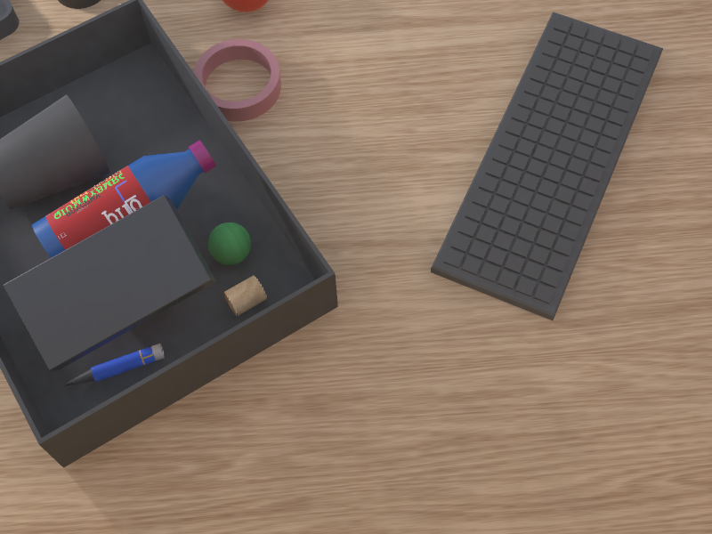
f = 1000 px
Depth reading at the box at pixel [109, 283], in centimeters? ~89.1 centimetres
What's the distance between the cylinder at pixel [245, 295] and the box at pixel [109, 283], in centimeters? ~13.7 centimetres
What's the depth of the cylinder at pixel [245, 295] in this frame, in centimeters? ~96.6 centimetres
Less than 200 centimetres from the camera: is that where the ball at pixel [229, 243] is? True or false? true
